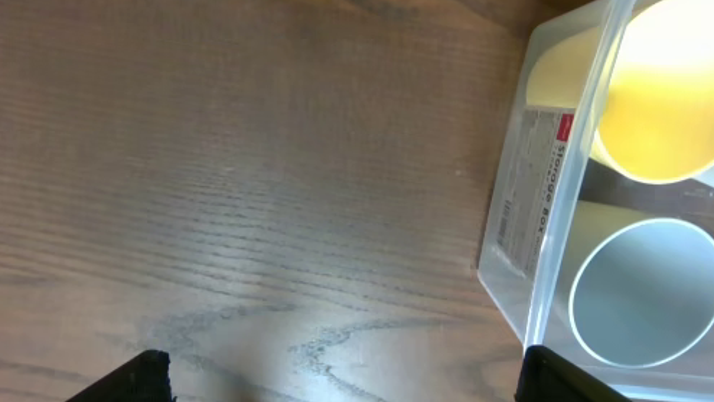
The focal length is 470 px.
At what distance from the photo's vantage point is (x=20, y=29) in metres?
0.24

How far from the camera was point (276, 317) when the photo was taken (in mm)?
299

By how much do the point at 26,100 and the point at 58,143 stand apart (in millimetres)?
28

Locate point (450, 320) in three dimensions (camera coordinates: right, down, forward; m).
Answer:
(0.062, 0.080, 0.315)

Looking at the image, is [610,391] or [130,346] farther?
[130,346]

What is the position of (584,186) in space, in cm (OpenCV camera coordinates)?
(14.3, -0.9, 30.1)

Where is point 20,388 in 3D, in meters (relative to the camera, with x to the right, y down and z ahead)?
(-0.218, 0.121, 0.289)

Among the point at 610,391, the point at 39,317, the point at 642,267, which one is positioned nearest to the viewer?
the point at 610,391

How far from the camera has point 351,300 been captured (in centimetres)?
30.3

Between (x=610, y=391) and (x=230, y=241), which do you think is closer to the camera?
(x=610, y=391)

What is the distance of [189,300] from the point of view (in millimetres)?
289

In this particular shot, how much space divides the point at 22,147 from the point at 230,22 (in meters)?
0.14

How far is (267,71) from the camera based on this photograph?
26.3 centimetres

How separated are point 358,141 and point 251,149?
0.06 metres

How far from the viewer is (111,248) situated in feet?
0.90

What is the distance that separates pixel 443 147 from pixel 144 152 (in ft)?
0.58

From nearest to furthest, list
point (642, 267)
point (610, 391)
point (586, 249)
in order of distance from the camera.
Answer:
1. point (610, 391)
2. point (586, 249)
3. point (642, 267)

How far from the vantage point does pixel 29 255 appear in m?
0.27

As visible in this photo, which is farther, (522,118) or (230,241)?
(230,241)

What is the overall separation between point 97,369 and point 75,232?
0.09 metres

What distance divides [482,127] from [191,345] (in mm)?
229

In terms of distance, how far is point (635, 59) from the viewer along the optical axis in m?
0.25

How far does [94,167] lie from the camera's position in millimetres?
263
